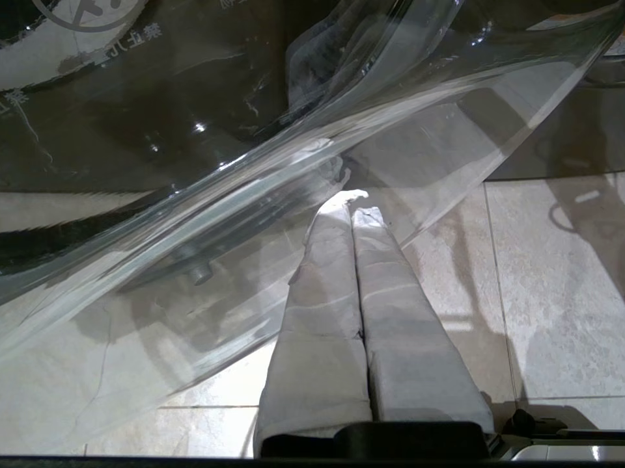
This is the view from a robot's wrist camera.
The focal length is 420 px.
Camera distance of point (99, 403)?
25.8 inches
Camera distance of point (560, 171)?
30.2 inches
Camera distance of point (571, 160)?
28.7 inches
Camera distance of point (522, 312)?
28.3 inches
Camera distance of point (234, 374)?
26.6 inches
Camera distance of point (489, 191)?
31.1 inches
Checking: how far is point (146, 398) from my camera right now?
26.1 inches
